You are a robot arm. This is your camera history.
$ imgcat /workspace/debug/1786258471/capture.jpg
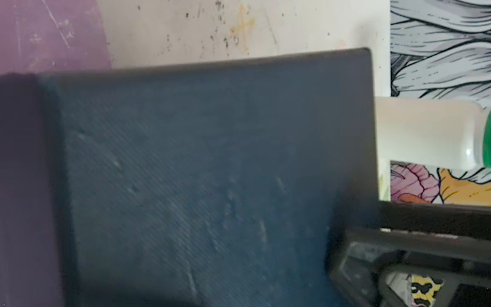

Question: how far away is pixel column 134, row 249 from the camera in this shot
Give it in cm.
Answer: Approximately 7.8cm.

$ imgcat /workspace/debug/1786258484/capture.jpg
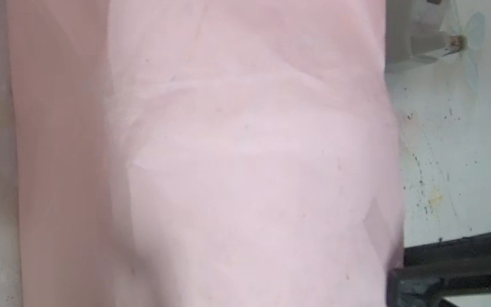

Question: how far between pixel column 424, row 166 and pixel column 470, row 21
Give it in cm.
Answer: Roughly 17.7cm.

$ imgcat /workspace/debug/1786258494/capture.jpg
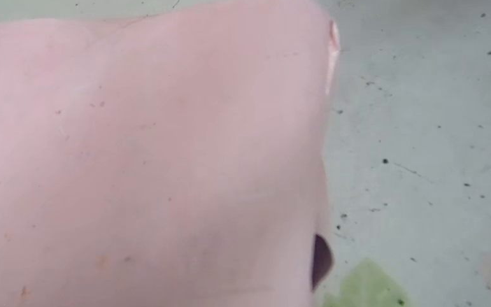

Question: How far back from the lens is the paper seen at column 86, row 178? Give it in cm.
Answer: 10.7cm.

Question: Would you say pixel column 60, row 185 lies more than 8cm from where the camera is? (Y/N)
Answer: Y

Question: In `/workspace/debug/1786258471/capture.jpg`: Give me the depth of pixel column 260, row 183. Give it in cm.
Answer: 11.3cm from the camera.

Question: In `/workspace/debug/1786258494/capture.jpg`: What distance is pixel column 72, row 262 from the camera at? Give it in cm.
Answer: The camera is 9.5cm from pixel column 72, row 262.

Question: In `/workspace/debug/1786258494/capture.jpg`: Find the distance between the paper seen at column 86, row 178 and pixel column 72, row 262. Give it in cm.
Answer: Just about 2.1cm.

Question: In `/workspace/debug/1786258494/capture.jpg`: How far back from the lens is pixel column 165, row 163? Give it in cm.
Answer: Its depth is about 10.5cm.

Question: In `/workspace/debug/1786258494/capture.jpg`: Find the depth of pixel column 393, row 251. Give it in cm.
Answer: Pixel column 393, row 251 sits about 17.7cm away.

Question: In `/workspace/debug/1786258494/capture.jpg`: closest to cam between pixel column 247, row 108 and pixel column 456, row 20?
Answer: Pixel column 247, row 108 is nearer.

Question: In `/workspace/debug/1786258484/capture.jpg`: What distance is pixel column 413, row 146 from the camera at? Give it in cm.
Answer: I'd estimate 39.7cm.

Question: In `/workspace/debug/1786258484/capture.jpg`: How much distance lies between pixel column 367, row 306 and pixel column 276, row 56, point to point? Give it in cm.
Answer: They're about 9.5cm apart.

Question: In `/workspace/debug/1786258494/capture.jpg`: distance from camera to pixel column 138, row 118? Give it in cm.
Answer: 11.4cm.

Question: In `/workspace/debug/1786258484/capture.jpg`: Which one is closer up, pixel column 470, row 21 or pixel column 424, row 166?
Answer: Pixel column 424, row 166 is closer to the camera.

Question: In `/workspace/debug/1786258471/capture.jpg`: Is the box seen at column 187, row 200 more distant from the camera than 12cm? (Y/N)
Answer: N

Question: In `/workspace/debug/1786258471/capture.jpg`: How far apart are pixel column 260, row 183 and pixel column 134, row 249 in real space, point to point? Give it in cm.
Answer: 4.3cm

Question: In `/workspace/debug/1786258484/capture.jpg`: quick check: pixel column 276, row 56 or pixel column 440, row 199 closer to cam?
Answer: Pixel column 276, row 56 sits closer.

